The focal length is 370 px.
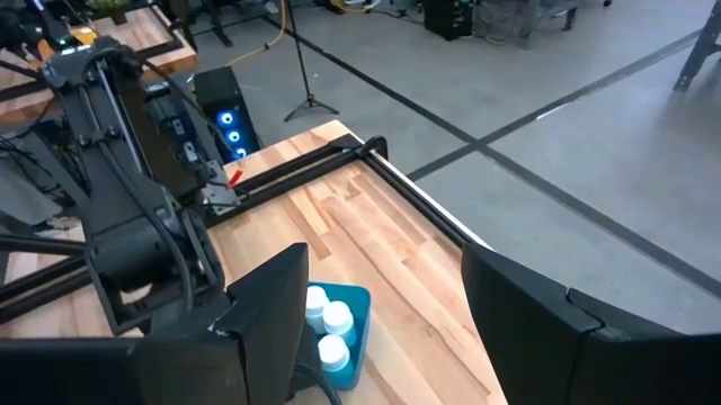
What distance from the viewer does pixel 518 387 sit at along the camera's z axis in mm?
79

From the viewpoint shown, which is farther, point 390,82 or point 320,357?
point 390,82

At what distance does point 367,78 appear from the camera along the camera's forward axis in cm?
312.7

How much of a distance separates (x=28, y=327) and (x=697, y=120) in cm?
312.0

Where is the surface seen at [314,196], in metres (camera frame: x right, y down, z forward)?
(-0.091, -0.009, 0.767)

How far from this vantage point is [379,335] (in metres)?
0.53

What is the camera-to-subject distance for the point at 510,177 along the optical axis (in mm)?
2015

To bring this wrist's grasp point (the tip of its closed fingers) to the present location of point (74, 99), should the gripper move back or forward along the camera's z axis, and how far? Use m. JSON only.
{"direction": "forward", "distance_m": 0.206}

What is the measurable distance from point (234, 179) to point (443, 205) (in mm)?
1321

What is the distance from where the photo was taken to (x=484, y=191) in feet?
6.42

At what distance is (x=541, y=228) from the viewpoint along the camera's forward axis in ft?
5.69

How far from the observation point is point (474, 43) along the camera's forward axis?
3378 millimetres

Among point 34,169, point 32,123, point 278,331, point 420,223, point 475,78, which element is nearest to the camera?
point 278,331

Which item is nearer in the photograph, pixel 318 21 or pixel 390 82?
pixel 390 82

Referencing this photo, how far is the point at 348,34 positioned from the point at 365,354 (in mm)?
3976

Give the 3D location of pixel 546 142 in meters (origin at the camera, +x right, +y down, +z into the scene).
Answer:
(1.138, -0.351, 2.206)

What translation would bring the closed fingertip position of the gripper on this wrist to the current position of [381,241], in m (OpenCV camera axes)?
(0.030, 0.055, 0.548)

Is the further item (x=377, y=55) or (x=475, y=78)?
(x=377, y=55)

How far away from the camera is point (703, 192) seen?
178.5 cm

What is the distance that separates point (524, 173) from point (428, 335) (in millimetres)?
1746

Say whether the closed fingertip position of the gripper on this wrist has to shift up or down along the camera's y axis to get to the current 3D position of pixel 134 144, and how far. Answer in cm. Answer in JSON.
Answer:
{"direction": "up", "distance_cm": 6.5}

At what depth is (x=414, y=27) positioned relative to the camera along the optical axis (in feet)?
12.64

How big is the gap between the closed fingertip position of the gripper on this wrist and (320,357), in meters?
0.38

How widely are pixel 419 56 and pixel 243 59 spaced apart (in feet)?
5.88

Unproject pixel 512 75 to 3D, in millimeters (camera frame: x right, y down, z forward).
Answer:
(1197, -971, 2848)

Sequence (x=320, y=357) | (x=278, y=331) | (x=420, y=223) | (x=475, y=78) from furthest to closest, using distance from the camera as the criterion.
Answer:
1. (x=475, y=78)
2. (x=420, y=223)
3. (x=320, y=357)
4. (x=278, y=331)

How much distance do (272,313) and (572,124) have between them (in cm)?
267.4
